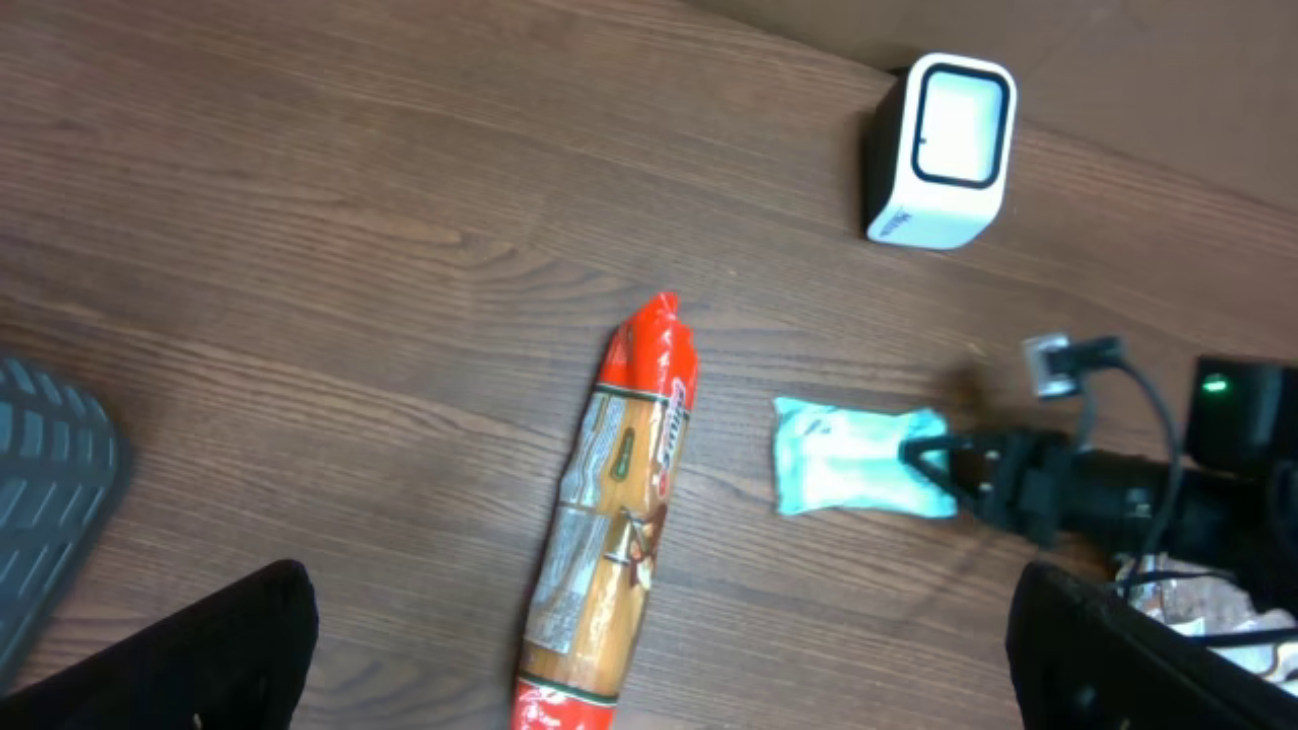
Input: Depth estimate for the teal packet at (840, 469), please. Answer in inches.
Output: 18.4
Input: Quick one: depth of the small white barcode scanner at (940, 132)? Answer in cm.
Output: 47.5
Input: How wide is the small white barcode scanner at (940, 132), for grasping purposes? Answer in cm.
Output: 10.5
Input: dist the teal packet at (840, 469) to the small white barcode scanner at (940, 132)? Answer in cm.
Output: 25.4
